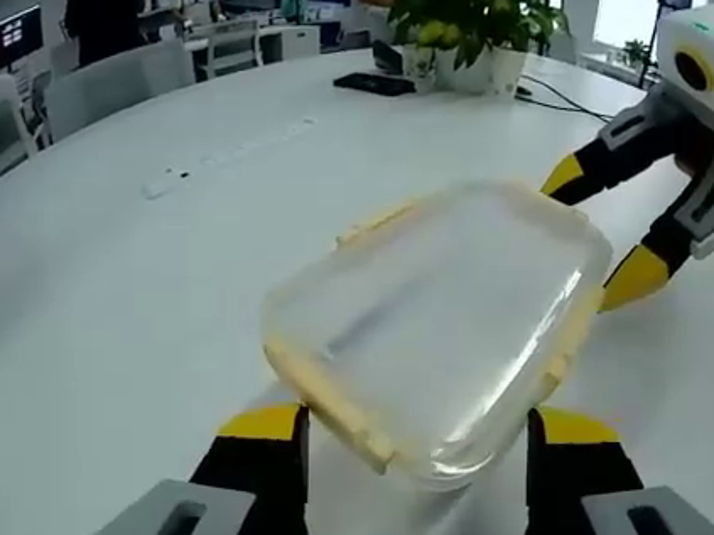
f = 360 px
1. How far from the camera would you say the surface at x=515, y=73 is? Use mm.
~578 millimetres.
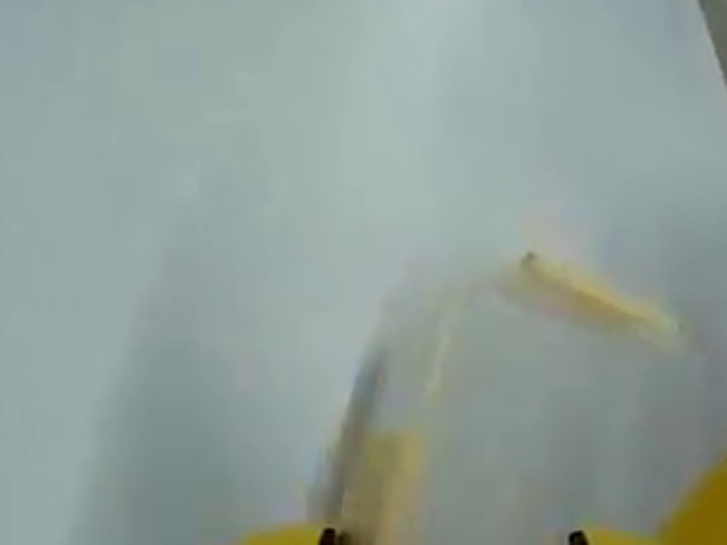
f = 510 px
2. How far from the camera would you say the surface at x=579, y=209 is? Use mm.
~258 millimetres.
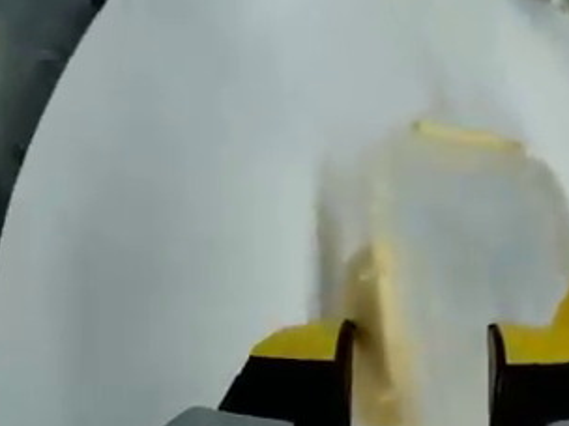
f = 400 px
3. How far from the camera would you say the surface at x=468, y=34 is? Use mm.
~348 millimetres.
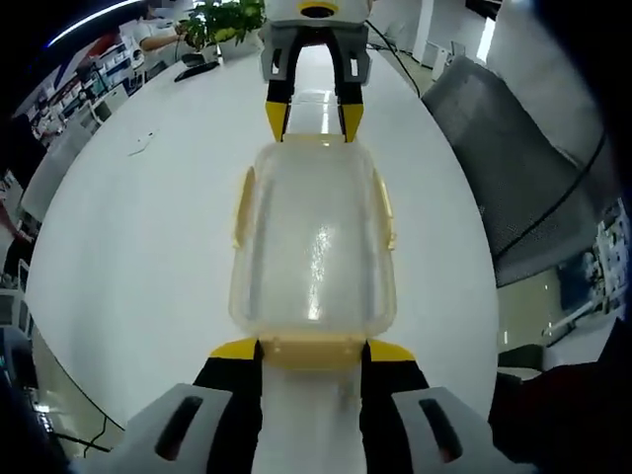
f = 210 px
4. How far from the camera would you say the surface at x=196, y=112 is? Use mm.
~320 millimetres.
